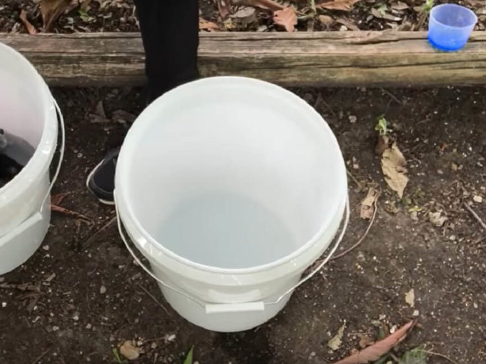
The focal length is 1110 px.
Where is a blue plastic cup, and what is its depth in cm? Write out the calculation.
Location: (450, 26)
Opposite edges: (432, 45), (468, 8)
Apparent size = √((468 − 432)² + (45 − 8)²) = 52 px
True size ≈ 8.0 cm
Depth = focal length × true size / apparent size = 1110 × 8.0 / 52 = 170.8 cm
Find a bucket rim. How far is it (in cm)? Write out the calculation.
Location: (206, 268)
Opposite edges: (117, 189), (345, 175)
Apparent size = √((345 − 117)² + (189 − 175)²) = 228 px
True size ≈ 29.0 cm
Depth = focal length × true size / apparent size = 1110 × 29.0 / 228 = 141.2 cm
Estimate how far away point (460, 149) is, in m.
1.779
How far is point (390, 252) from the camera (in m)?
1.668
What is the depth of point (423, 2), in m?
1.936
